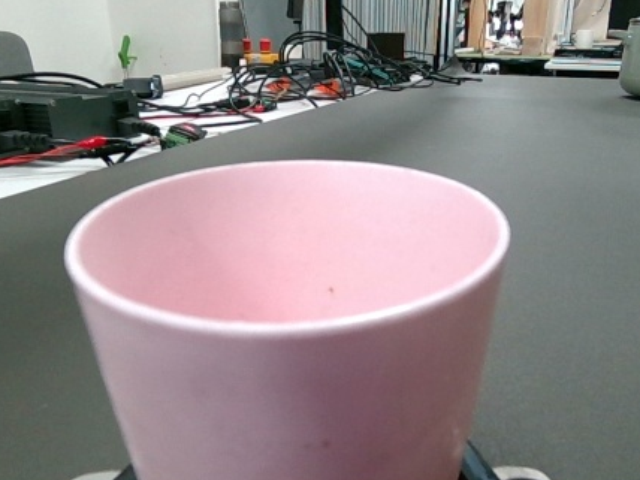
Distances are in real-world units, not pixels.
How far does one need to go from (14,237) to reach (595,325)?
0.321 metres

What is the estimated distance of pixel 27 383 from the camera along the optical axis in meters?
0.205

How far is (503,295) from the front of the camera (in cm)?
26.3

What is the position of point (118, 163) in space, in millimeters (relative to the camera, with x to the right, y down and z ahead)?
(-182, -70, 540)

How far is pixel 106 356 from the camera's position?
8.7cm

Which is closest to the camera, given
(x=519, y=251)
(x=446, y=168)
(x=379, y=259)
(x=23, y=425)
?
(x=379, y=259)

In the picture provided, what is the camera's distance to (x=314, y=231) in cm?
13.8

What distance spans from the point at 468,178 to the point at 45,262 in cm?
31.7

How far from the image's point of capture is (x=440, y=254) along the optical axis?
4.77 inches

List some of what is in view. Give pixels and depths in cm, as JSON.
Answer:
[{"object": "pink cup", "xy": [293, 352], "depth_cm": 7.4}]

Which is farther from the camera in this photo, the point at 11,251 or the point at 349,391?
the point at 11,251

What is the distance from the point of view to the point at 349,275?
0.139m

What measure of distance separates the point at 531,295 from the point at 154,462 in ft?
0.686

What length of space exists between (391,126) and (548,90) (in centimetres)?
61.7

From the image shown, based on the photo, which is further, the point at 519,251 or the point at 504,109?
the point at 504,109

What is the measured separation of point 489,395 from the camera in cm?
19.0

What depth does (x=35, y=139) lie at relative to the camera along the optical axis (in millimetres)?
565

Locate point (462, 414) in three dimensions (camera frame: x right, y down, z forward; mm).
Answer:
(24, 30, 97)
